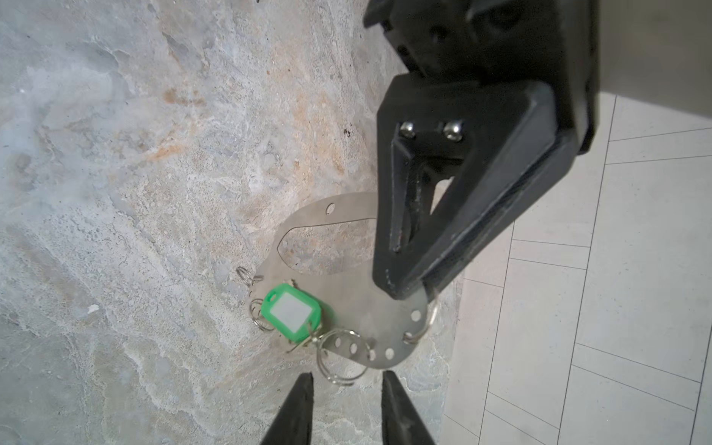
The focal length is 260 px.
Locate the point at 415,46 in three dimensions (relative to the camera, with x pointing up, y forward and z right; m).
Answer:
(0.058, 0.097, 0.021)

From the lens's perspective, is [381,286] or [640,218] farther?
[640,218]

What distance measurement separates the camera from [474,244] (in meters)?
0.099

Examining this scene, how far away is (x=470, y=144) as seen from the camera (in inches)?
3.75

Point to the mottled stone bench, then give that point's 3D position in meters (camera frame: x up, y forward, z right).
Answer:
(109, 194), at (0.021, 0.187, -0.189)

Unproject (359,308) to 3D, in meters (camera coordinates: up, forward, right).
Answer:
(-0.037, 0.116, 0.001)

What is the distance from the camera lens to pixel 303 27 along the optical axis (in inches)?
11.40

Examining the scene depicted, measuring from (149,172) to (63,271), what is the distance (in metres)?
0.089

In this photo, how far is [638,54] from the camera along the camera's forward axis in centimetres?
9.1

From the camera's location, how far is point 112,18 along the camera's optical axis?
188mm

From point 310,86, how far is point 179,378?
311mm

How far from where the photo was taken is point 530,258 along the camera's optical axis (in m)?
0.533

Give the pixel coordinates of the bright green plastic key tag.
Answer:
[292, 314]

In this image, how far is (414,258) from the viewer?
0.330ft

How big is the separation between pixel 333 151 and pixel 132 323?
258 mm

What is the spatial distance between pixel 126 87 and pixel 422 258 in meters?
0.247

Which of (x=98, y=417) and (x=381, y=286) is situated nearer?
(x=381, y=286)

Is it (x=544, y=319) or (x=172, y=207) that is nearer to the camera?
(x=172, y=207)

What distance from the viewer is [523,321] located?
52.3 centimetres
